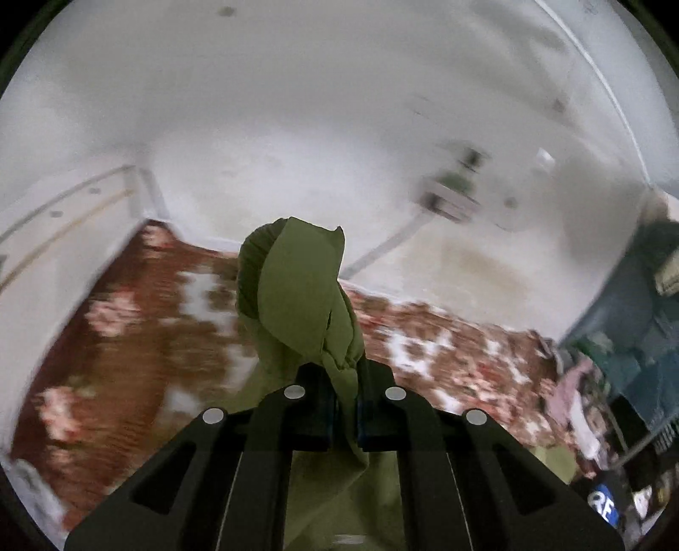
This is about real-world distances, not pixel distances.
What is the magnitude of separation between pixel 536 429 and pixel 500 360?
36.6 centimetres

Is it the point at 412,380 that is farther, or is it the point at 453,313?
the point at 453,313

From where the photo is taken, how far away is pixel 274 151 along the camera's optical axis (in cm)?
63.4

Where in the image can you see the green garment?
(297, 293)

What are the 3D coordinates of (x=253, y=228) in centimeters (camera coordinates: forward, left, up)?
(75.5, 27.6, 16.2)

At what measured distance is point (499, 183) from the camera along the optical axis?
67.5 cm

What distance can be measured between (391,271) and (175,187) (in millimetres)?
767

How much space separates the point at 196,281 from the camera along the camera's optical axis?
624 mm

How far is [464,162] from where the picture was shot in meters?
0.647

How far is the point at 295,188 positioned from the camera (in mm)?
700

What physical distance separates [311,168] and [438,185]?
1.185 feet

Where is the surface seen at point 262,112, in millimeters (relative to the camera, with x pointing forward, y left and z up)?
(570, 218, 452)

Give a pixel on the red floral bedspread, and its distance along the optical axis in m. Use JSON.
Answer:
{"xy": [140, 339], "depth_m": 0.436}

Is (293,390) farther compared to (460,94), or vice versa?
(460,94)

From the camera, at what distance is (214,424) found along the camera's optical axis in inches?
2.44

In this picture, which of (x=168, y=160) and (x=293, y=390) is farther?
(x=168, y=160)

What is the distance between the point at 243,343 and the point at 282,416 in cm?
56.6

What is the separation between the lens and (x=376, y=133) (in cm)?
61.5

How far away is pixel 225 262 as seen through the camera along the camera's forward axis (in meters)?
0.714
